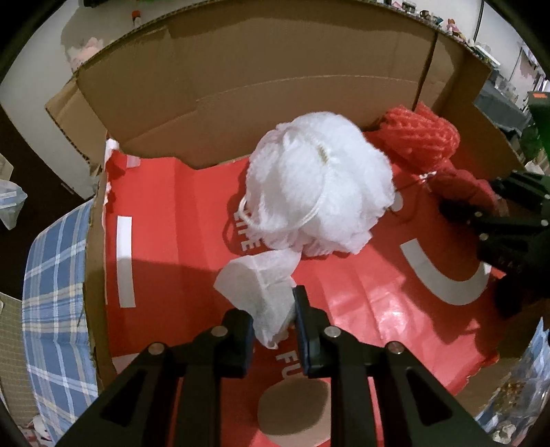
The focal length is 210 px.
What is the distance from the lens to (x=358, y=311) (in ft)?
0.400

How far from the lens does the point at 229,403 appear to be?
0.097 meters

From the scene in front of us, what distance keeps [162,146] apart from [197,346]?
0.466 feet

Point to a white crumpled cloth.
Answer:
[261,292]

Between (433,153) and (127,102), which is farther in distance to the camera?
(433,153)

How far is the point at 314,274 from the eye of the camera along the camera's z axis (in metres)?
0.133

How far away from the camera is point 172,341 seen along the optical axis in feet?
0.323

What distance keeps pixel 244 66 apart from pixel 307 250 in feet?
0.411

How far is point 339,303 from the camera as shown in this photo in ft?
0.409

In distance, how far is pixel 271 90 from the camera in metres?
0.123

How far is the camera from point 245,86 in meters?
0.115

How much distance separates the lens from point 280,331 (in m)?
0.103

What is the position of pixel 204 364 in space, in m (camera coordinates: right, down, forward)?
(-0.024, 0.042, 0.059)

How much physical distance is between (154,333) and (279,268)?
83mm

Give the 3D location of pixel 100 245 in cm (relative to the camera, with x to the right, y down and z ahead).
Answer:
(-9.4, 0.3, 8.4)

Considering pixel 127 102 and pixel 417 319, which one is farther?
pixel 417 319

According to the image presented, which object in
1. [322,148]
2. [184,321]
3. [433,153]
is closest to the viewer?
[322,148]

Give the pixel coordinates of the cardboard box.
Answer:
(275, 86)

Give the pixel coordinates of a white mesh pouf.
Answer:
(319, 185)

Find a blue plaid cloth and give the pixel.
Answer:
[55, 275]

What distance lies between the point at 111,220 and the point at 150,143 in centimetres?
6.7
